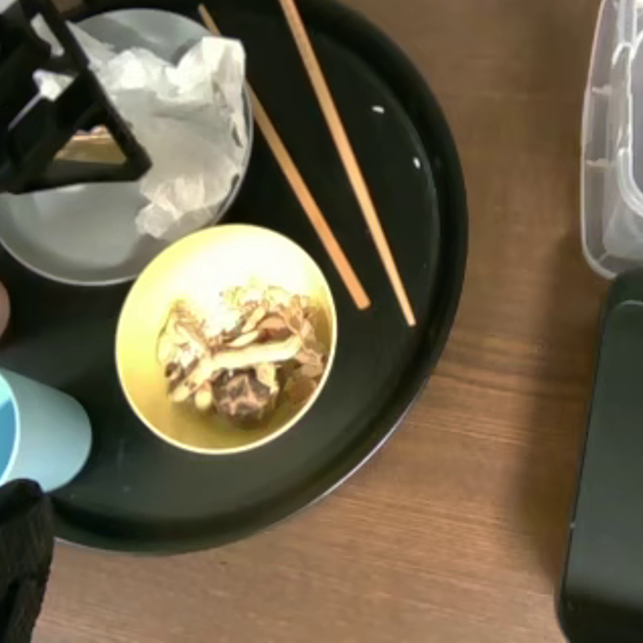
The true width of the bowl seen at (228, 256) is 12 centimetres.
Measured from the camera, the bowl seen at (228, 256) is 37 centimetres away.
